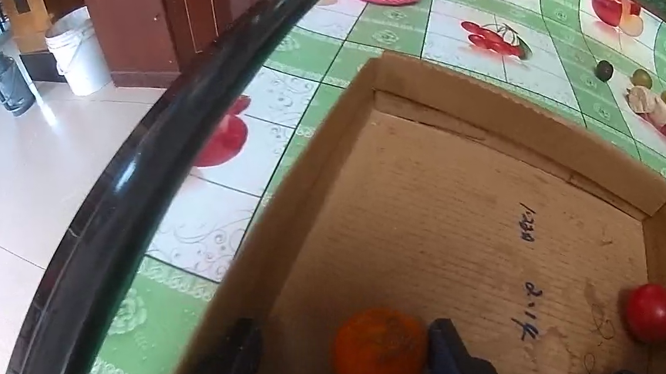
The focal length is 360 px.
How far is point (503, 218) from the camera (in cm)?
16.7
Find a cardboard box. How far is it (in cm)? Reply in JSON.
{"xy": [437, 195], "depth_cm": 17.0}
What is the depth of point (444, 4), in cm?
30.2
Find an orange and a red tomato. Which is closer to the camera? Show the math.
Orange: at (378, 351), depth ≈ 10.8 cm
Red tomato: at (639, 311), depth ≈ 12.9 cm
Comparison: 10.8 < 12.9
Closer: orange
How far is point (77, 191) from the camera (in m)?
1.029
